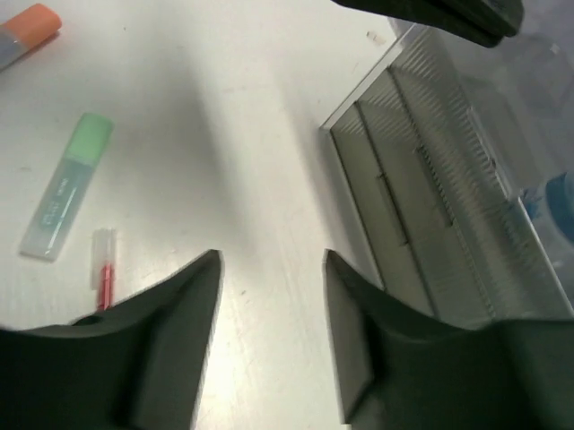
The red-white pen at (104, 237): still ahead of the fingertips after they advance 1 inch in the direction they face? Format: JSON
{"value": true}

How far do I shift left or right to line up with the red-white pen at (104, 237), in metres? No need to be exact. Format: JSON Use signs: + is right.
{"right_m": -0.13}

